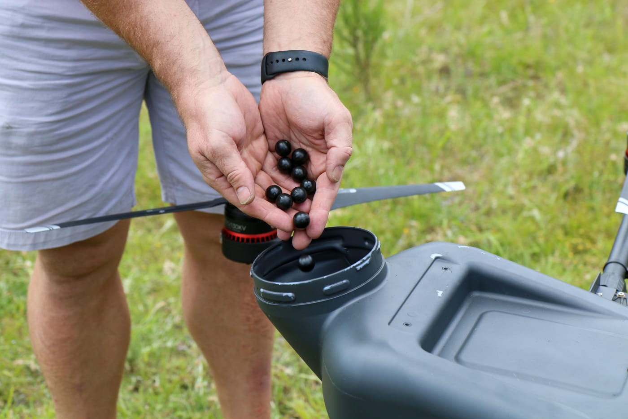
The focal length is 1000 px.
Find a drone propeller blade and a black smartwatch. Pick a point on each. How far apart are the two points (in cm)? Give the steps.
Drone propeller blade: at (338, 204), depth: about 98.6 cm
Black smartwatch: at (293, 63), depth: about 102.1 cm
Difference in the image plane: about 15.1 cm
Depth difference = 102.1 - 98.6 = 3.5 cm
Total distance = sqrt(difference in the image plane^2 + depth difference^2) = sqrt(15.1^2 + 3.5^2) = 15.5 cm
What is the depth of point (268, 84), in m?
1.043
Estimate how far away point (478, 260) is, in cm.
89.2
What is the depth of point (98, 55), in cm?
106.8
